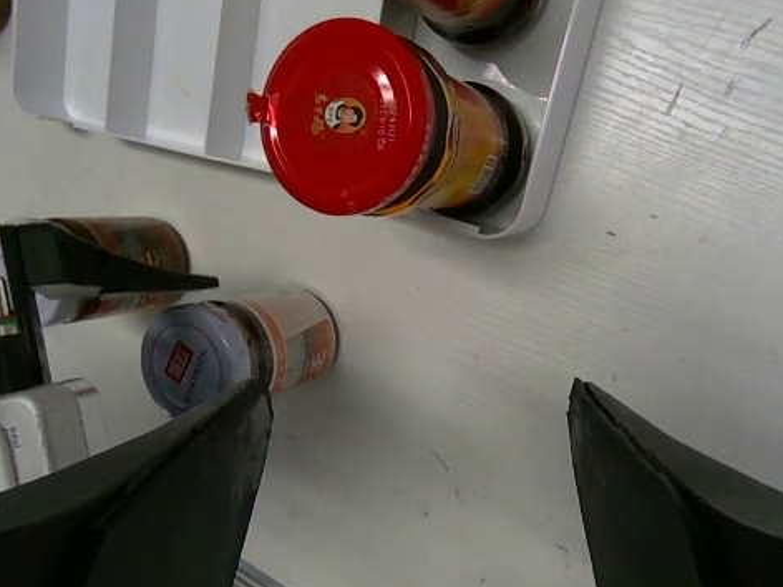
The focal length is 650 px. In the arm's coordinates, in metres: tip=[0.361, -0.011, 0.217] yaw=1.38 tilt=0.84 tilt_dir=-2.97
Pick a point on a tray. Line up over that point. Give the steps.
Tray: at (166, 32)
Spot straight below the gripper: (580, 312)
Error right in the picture ≈ -0.261 m
Error up in the picture ≈ 0.166 m
Picture right, in the arm's axes = (cos(yaw), sin(yaw)) = (cos(1.38), sin(1.38)) = (0.190, 0.982)
Picture up, in the arm's axes = (-sin(yaw), cos(yaw)) = (-0.982, 0.190)
Move = error right × picture right + error up × picture up = -0.261 × (0.190, 0.982) + 0.166 × (-0.982, 0.190) = (-0.213, -0.225) m
Goal = tip + move = (0.361, -0.011) + (-0.213, -0.225) = (0.148, -0.236) m
Length of the move = √((-0.213)² + (-0.225)²) = 0.310 m
Lined up before moving (within 0.02 m)? 0.310 ≥ 0.02, so no
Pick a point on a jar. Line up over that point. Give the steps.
Jar: at (231, 350)
Spot straight below the gripper: (580, 312)
Error right in the picture ≈ -0.149 m
Error up in the picture ≈ -0.016 m
Picture right, in the arm's axes = (cos(yaw), sin(yaw)) = (cos(1.38), sin(1.38)) = (0.190, 0.982)
Picture up, in the arm's axes = (-sin(yaw), cos(yaw)) = (-0.982, 0.190)
Move = error right × picture right + error up × picture up = -0.149 × (0.190, 0.982) + (-0.016) × (-0.982, 0.190) = (-0.013, -0.149) m
Goal = tip + move = (0.361, -0.011) + (-0.013, -0.149) = (0.348, -0.160) m
Length of the move = √((-0.013)² + (-0.149)²) = 0.150 m
Lined up before moving (within 0.02 m)? 0.150 ≥ 0.02, so no
